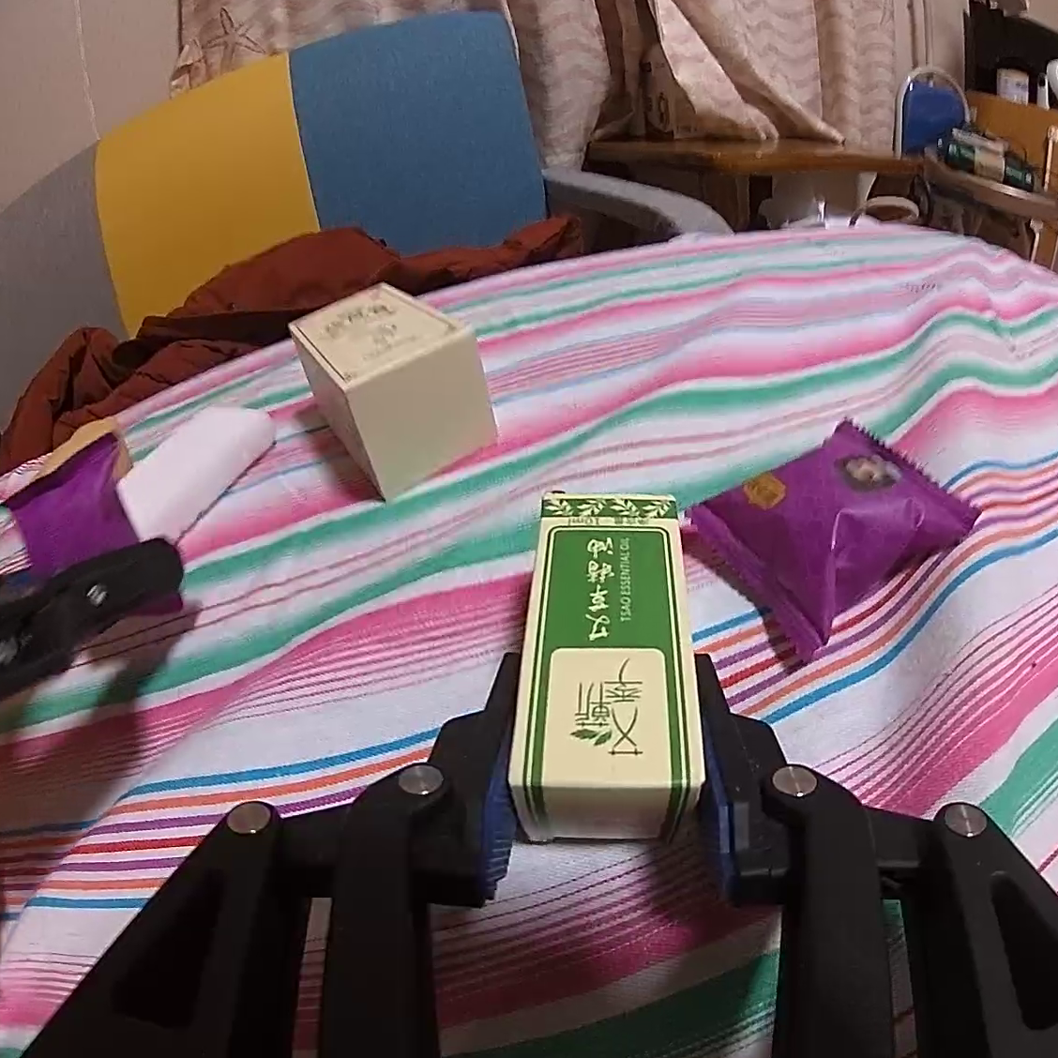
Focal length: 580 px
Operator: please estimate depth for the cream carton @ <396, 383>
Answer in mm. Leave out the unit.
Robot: 181
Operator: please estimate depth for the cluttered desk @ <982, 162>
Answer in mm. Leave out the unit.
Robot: 1046
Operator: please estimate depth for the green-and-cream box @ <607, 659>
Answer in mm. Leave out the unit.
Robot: 99
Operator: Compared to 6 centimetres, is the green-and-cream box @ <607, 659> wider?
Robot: no
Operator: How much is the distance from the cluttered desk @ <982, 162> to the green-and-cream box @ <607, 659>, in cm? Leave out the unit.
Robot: 167.1
